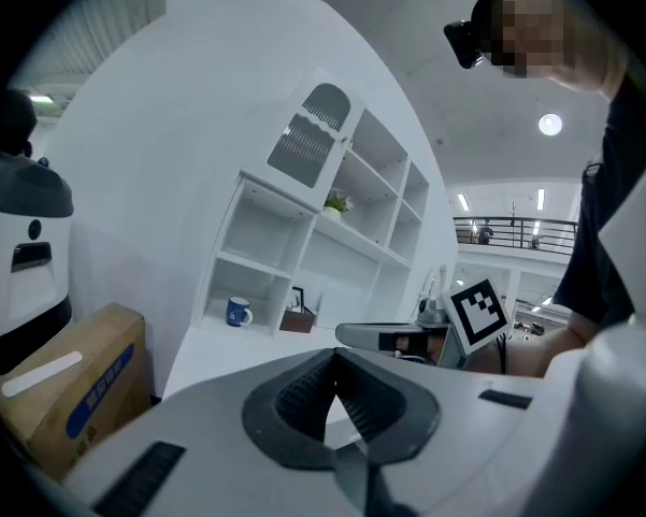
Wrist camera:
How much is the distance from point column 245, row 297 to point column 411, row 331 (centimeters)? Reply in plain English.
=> The distance from point column 245, row 297 to point column 411, row 331 is 73.5 centimeters.
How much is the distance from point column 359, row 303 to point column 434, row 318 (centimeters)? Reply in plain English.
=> The distance from point column 359, row 303 to point column 434, row 318 is 95.4 centimeters.
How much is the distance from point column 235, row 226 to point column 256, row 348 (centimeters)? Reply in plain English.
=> The distance from point column 235, row 226 to point column 256, row 348 is 50.1 centimeters.
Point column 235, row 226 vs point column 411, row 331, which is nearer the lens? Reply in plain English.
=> Of the two, point column 235, row 226 and point column 411, row 331, the one nearest the camera is point column 411, row 331.
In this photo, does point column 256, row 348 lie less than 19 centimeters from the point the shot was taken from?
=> No
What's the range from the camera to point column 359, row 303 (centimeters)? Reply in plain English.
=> The camera is separated from point column 359, row 303 by 106.0 centimeters.
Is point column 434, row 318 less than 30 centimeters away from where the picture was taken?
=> Yes
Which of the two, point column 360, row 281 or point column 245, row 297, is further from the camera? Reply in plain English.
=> Of point column 360, row 281 and point column 245, row 297, the more remote from the camera is point column 360, row 281.
